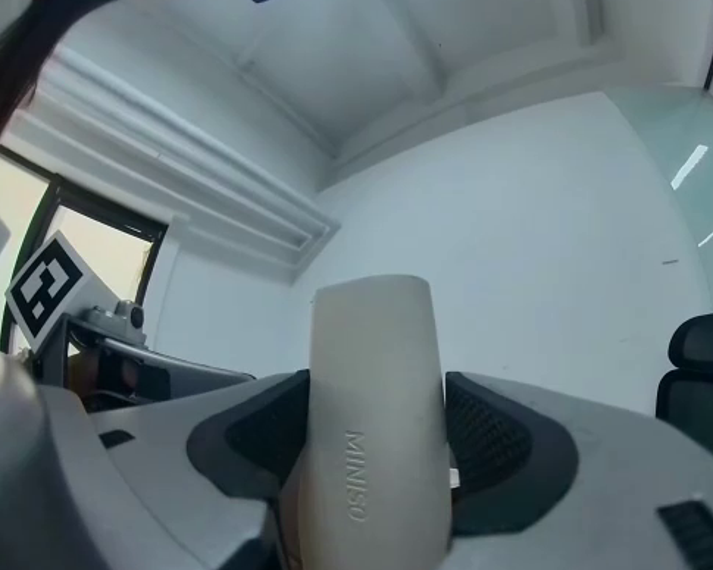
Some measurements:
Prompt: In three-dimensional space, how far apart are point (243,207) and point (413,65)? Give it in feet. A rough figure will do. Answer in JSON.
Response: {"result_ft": 7}

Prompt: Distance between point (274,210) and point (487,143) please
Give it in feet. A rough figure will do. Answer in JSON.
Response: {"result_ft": 5}

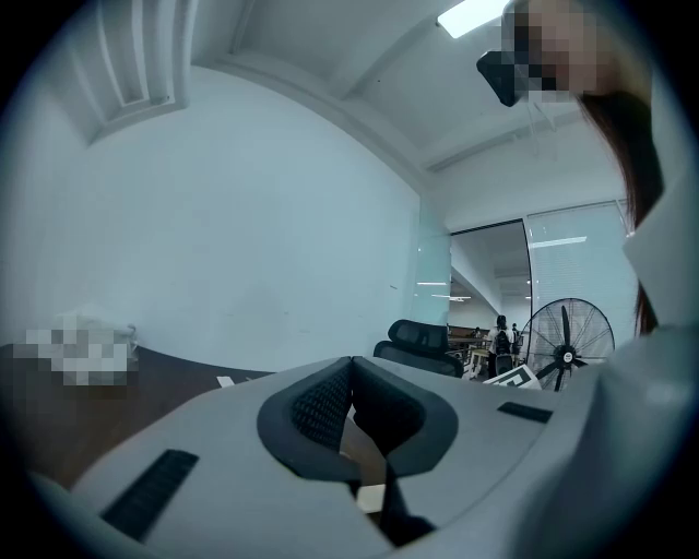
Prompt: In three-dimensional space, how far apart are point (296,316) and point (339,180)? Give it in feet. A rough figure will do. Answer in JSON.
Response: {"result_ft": 3}

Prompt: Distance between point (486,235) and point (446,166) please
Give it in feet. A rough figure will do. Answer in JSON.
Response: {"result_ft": 5}

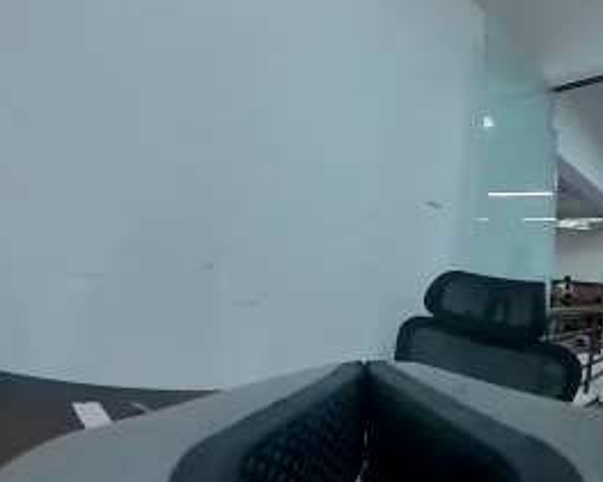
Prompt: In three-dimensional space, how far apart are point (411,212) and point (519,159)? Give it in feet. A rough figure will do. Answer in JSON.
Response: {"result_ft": 3}

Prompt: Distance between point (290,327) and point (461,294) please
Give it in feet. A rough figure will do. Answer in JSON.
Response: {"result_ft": 2}

